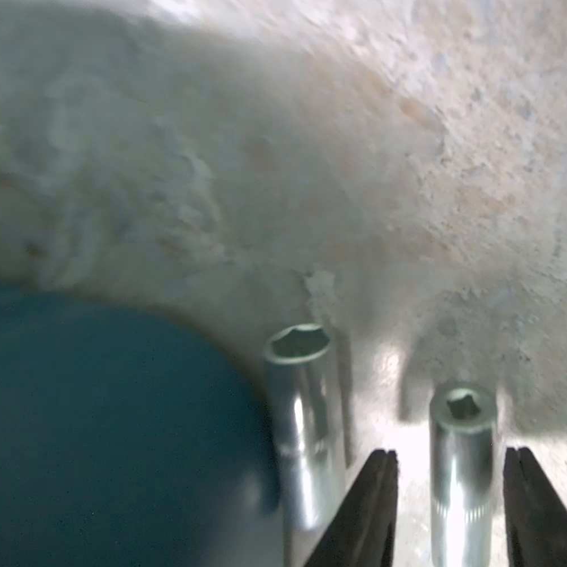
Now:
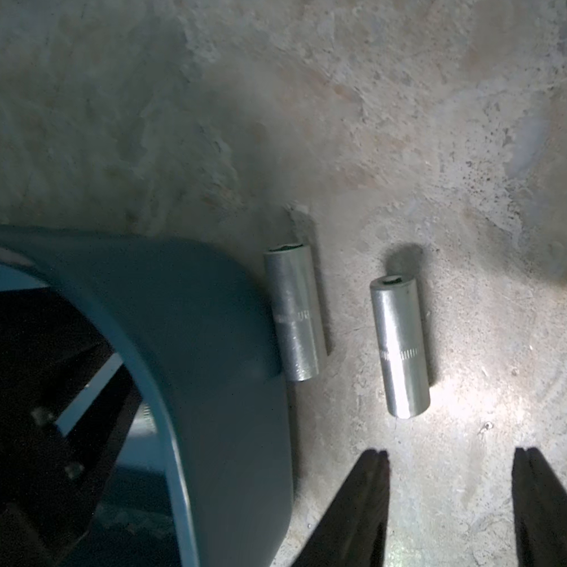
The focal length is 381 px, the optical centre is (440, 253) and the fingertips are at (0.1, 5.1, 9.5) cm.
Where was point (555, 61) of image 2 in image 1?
out of view
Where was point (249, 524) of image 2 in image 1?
out of view
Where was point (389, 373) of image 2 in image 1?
[443, 530]
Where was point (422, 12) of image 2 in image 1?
out of view
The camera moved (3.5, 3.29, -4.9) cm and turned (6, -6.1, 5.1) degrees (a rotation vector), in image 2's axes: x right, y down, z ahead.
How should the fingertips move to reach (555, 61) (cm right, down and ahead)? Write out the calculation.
In image 1: out of view, so can't triangulate
Estimated depth ~ 11.9 cm
Right of the camera ~ 3.6 cm
Down from the camera ~ -5.6 cm
Offset = (right, down, depth) - fingertips = (3.6, -5.6, 11.9) - (0.1, 5.1, 9.5) = (3.5, -10.7, 2.4) cm
Would closing now pinch that exact spot? no
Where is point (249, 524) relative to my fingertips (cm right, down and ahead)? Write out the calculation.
In image 1: out of view, so can't triangulate
Estimated depth ~ 12.4 cm
Right of the camera ~ -6.3 cm
Down from the camera ~ 8.3 cm
Offset = (right, down, depth) - fingertips = (-6.3, 8.3, 12.4) - (0.1, 5.1, 9.5) = (-6.4, 3.2, 2.9) cm
Would closing now pinch that exact spot? no
